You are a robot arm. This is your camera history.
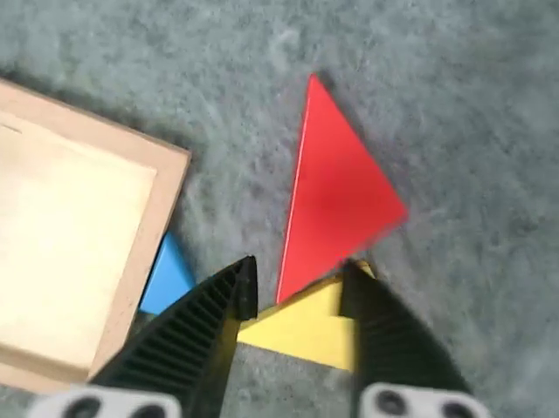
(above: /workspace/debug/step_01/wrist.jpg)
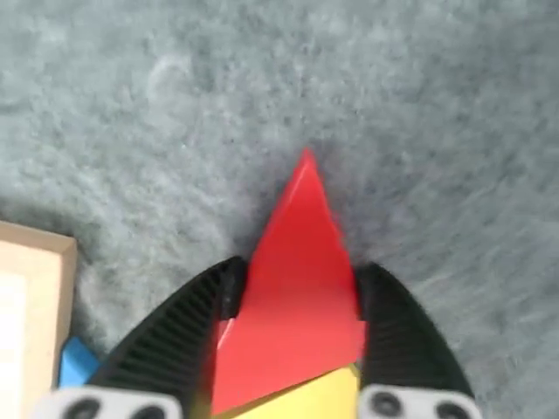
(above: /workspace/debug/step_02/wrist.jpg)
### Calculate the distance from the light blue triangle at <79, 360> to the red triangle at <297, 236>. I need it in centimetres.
8.0

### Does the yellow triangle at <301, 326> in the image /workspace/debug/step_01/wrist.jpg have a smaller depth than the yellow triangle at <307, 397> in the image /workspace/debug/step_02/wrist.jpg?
nope

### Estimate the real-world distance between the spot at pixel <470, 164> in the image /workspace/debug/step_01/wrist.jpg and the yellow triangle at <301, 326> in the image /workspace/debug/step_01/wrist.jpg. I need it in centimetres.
10.2

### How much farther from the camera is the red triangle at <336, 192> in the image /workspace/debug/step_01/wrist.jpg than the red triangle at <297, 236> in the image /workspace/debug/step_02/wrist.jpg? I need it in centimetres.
6.2

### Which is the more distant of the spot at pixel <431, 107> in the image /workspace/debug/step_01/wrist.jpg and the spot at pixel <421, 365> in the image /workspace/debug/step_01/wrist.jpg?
spot at pixel <431, 107> in the image /workspace/debug/step_01/wrist.jpg

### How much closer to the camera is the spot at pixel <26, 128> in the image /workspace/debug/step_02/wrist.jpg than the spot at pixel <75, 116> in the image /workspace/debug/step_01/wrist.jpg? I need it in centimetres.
4.5

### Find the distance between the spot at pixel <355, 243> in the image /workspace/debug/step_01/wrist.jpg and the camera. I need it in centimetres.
17.1

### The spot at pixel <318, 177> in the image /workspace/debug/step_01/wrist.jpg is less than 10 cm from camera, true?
nope

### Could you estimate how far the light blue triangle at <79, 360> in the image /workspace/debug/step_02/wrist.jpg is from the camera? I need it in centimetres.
12.2

